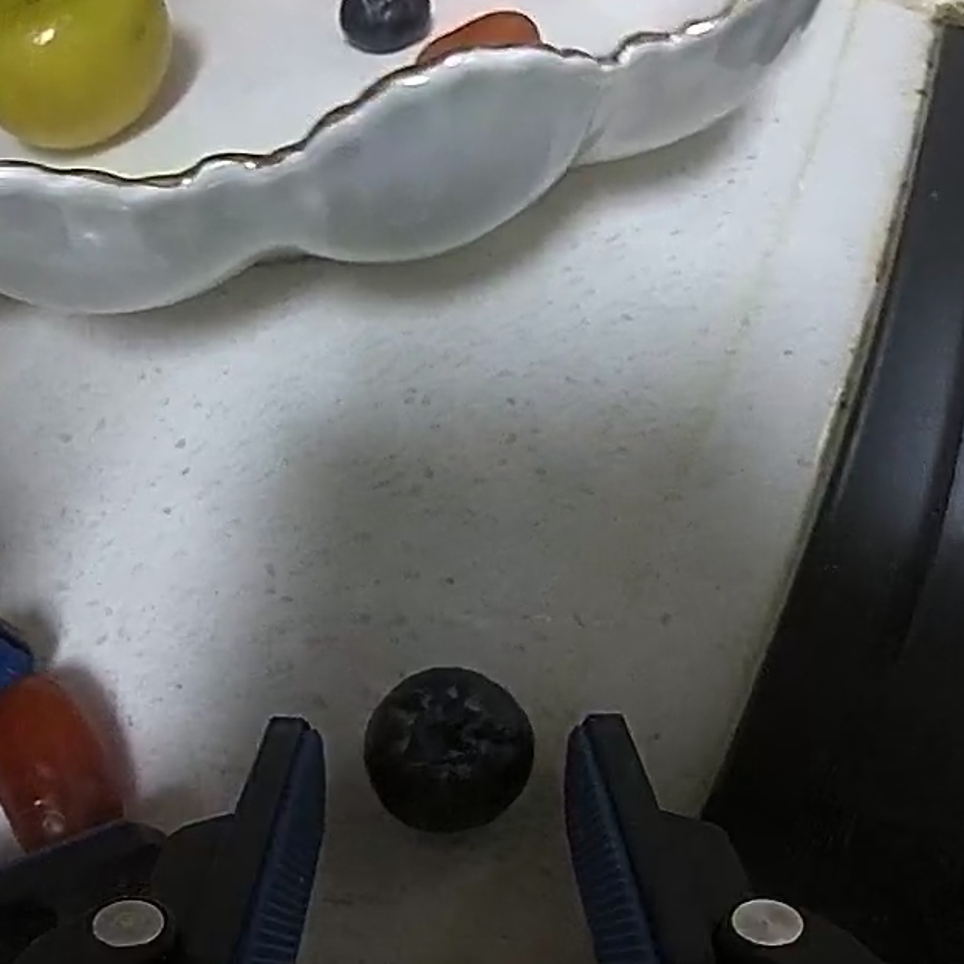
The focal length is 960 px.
Between the dark round berry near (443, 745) and the green apple, which one is actually smaller?
(1) the dark round berry
(2) the green apple
1
in the picture, is the green apple down or up relative to the dark round berry?
(1) down
(2) up
2
to bring the white scalloped bowl near (116, 220) to the green apple, closer to camera or farther from camera?
(1) farther
(2) closer
1
Which side is the white scalloped bowl near (116, 220) on compared to the dark round berry in the image, right or left?
(1) left
(2) right
1
To get the white scalloped bowl near (116, 220) onto the dark round berry, is the required image direction down or up?
(1) up
(2) down
2
Determine if the green apple sits right or left of the dark round berry in the picture.
(1) left
(2) right
1
